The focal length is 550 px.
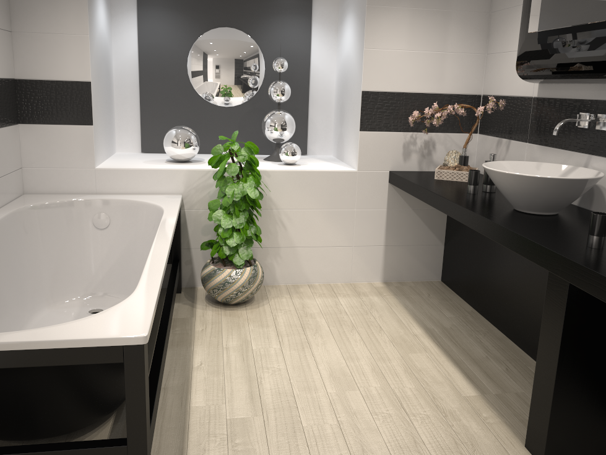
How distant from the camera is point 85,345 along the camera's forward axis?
1628mm

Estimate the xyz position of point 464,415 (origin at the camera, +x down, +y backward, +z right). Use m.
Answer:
(0.84, -2.50, 0.73)

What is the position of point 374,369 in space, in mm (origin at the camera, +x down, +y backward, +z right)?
(735, -2874, 372)

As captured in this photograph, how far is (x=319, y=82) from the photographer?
4.54 metres

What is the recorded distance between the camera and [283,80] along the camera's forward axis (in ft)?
14.6

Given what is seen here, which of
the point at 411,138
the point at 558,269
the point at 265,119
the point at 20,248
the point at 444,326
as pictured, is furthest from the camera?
the point at 265,119

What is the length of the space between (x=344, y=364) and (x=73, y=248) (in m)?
1.87

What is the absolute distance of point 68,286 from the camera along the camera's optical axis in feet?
11.5

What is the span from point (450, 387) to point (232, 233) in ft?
5.20

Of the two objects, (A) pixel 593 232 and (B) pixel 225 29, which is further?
(B) pixel 225 29

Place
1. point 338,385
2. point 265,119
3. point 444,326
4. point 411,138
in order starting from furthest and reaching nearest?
point 265,119
point 411,138
point 444,326
point 338,385

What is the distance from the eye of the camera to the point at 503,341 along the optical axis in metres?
3.25

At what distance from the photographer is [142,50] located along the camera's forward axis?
13.9ft

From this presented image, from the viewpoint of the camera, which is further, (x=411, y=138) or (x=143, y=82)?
(x=143, y=82)

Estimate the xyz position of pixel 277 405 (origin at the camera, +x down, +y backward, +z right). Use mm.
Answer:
(808, -2525, -118)

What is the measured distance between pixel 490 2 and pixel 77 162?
9.87 ft

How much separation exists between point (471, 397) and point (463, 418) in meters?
0.20

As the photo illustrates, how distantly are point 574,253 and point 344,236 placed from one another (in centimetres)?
209

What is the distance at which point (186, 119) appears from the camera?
4.41 m

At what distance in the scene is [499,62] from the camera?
12.1 ft

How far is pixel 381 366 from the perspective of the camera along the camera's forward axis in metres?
2.91

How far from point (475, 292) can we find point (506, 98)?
1.30 metres
